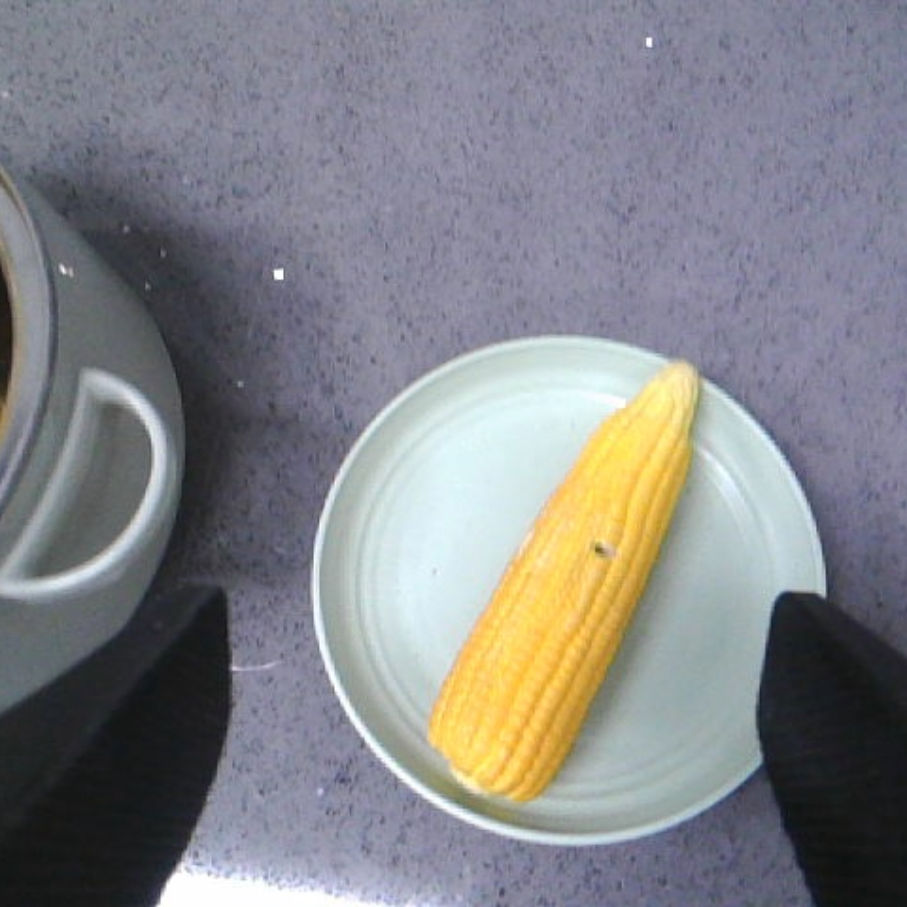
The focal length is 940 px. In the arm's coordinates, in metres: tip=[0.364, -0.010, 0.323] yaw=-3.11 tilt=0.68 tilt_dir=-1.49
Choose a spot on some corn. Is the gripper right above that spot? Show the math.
Corn: at (535, 656)
Spot straight below the gripper: (516, 697)
Error right in the picture ≈ 0.006 m
Error up in the picture ≈ 0.014 m
Picture right, in the arm's axes = (cos(yaw), sin(yaw)) = (cos(-3.11), sin(-3.11)) = (-1.000, -0.032)
Picture up, in the arm's axes = (-sin(yaw), cos(yaw)) = (0.032, -1.000)
Move = error right · picture right + error up · picture up = 0.006 · (-1.000, -0.032) + 0.014 · (0.032, -1.000) = (-0.006, -0.014) m
Target = tip + move = (0.364, -0.010) + (-0.006, -0.014) = (0.358, -0.024) m
Length of the move = √((-0.006)² + (-0.014)²) = 0.015 m
Lined up (within 0.02 m)? 0.015 < 0.02, so yes
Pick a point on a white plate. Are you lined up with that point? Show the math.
White plate: at (435, 499)
Spot straight below the gripper: (516, 697)
Error right in the picture ≈ -0.035 m
Error up in the picture ≈ 0.079 m
Picture right, in the arm's axes = (cos(yaw), sin(yaw)) = (cos(-3.11), sin(-3.11)) = (-1.000, -0.032)
Picture up, in the arm's axes = (-sin(yaw), cos(yaw)) = (0.032, -1.000)
Move = error right · picture right + error up · picture up = -0.035 · (-1.000, -0.032) + 0.079 · (0.032, -1.000) = (0.038, -0.078) m
Target = tip + move = (0.364, -0.010) + (0.038, -0.078) = (0.402, -0.088) m
Length of the move = √(0.038² + (-0.078)²) = 0.087 m
Lined up (within 0.02 m)? 0.087 ≥ 0.02, so no
